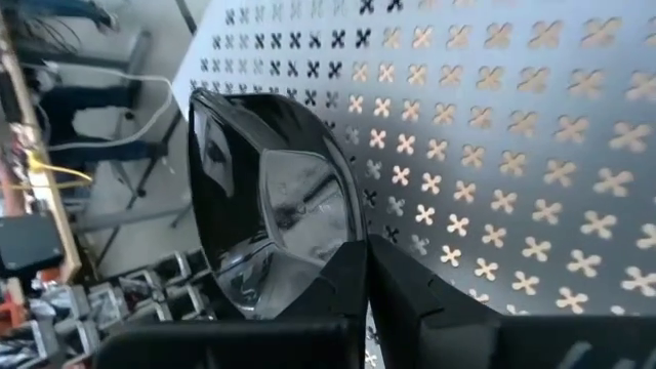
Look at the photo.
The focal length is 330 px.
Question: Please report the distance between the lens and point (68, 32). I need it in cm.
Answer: 241.1 cm.

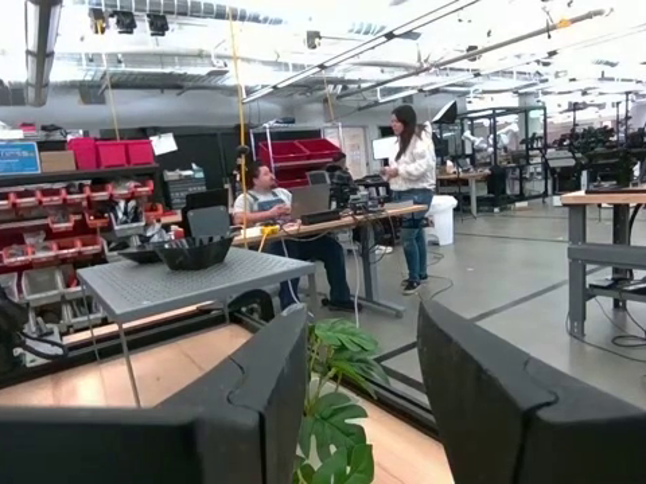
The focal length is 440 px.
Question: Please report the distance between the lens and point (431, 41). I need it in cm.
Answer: 477.2 cm.

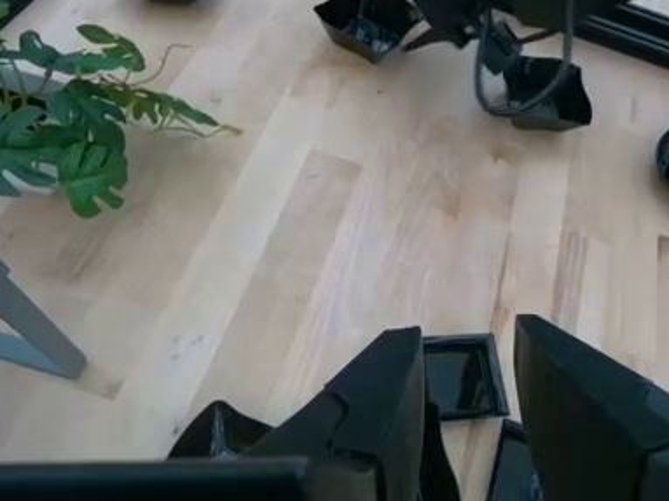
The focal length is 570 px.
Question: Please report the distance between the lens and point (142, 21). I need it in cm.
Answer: 56.6 cm.

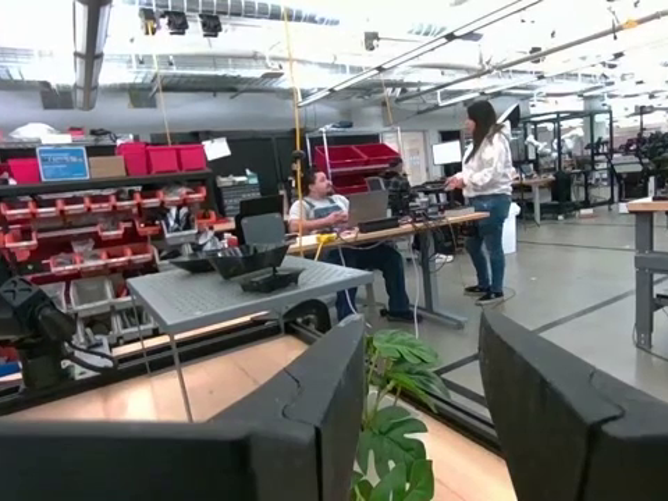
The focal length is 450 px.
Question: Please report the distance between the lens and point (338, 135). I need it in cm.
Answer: 467.5 cm.

